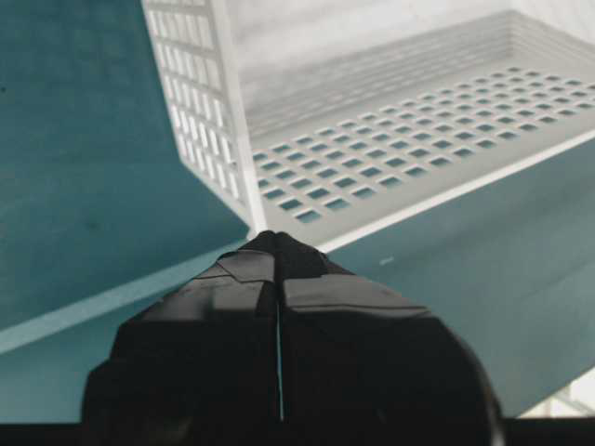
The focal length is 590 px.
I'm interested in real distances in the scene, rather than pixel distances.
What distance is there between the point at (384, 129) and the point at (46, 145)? 18.7 centimeters
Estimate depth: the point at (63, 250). 32.3 centimeters
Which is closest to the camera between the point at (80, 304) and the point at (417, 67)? the point at (80, 304)
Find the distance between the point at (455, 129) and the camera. 33.6 centimeters
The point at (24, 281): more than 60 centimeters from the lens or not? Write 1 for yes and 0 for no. 0
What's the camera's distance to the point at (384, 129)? 34.8 centimeters
